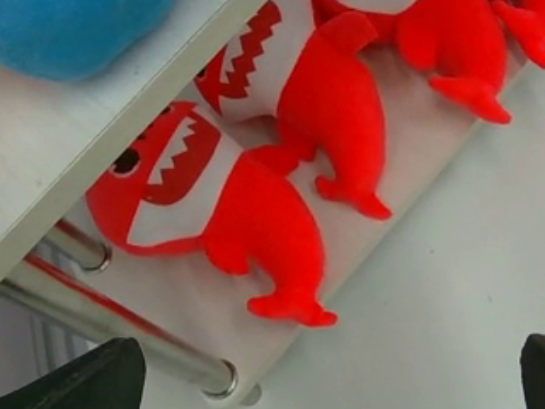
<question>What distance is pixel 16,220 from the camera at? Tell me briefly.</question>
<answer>About 247 mm.</answer>
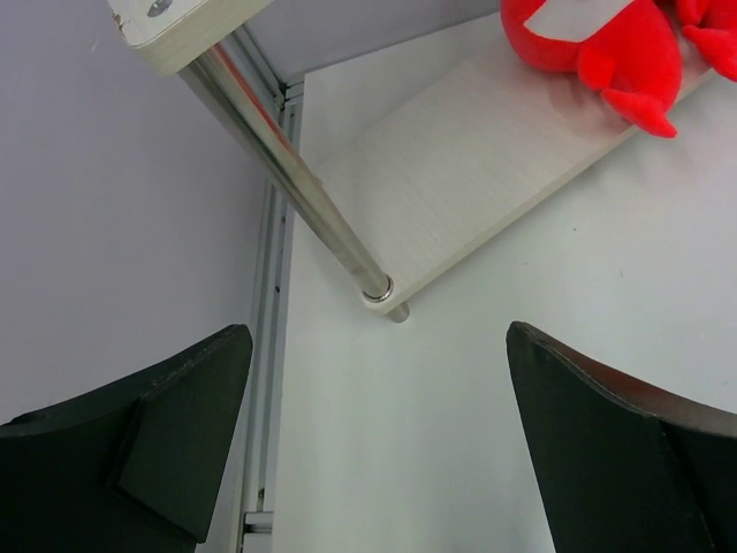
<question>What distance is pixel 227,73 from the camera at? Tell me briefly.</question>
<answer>About 205 mm.</answer>
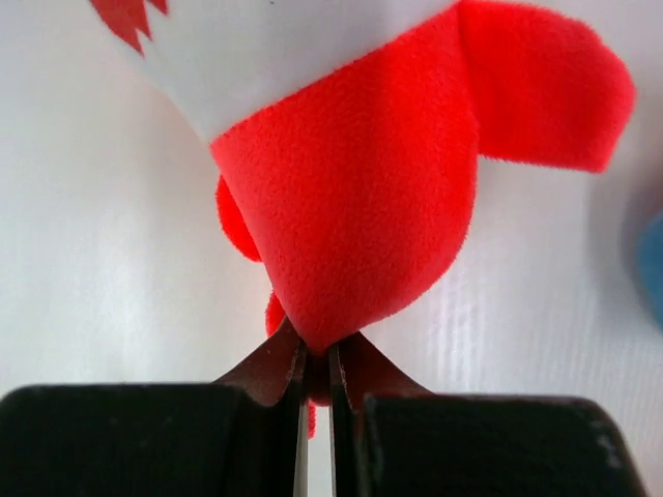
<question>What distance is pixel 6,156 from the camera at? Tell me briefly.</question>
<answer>About 195 mm.</answer>
